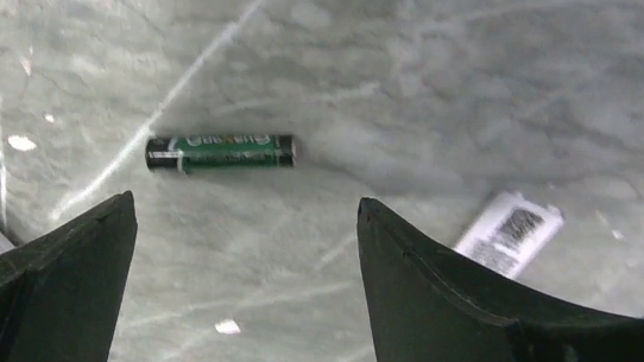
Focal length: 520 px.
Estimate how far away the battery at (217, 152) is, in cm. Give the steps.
Real size ~ 4.4 cm
Opposite edges: (145, 155), (293, 150)
Size in the image = sqrt((293 - 145)**2 + (155 - 150)**2) = 148 px
Distance from the camera = focal length * real size / size in the image = 520 * 4.4 / 148 = 15.5 cm
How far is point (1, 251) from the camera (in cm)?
17.7
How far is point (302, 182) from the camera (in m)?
0.160
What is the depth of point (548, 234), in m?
0.159
